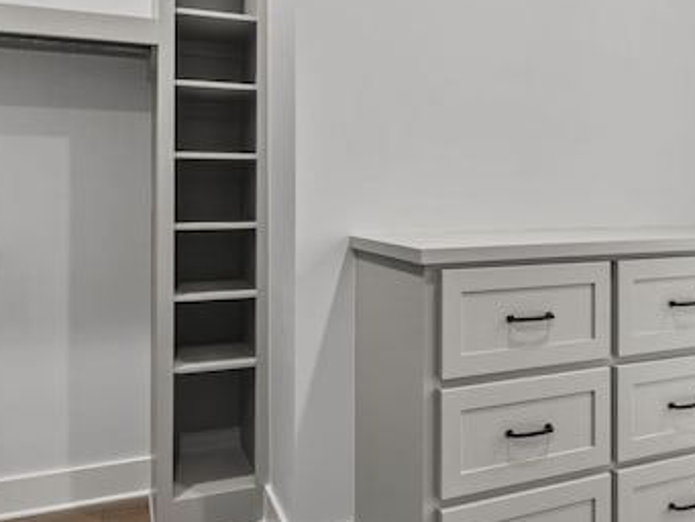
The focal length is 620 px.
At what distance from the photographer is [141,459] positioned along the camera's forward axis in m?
2.44

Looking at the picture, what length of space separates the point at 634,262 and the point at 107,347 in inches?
73.1

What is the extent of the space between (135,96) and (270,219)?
0.74 m

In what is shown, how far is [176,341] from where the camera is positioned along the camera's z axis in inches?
95.3

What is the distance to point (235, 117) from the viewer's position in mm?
2402

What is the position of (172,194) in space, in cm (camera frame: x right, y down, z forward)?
(-57, -22, 199)

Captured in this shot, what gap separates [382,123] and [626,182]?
1.02 m

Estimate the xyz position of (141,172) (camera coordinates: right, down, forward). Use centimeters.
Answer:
(-78, -34, 234)

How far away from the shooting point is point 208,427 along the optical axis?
2499 mm

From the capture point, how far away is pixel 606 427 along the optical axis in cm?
167

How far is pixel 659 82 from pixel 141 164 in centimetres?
201

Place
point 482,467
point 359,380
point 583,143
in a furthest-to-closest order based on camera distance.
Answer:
1. point 583,143
2. point 359,380
3. point 482,467

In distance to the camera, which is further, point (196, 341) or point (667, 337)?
point (196, 341)

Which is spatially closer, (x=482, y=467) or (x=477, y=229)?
(x=482, y=467)

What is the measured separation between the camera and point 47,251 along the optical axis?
2.27 metres

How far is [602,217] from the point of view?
2275 millimetres

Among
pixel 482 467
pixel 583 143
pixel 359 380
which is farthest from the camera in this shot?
pixel 583 143

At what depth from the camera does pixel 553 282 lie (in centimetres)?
158

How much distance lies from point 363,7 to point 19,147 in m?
1.33

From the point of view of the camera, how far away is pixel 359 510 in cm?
191

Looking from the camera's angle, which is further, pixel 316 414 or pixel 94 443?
pixel 94 443

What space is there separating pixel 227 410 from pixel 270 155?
1.07m

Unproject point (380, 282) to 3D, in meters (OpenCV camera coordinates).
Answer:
(0.09, 0.05, 1.71)
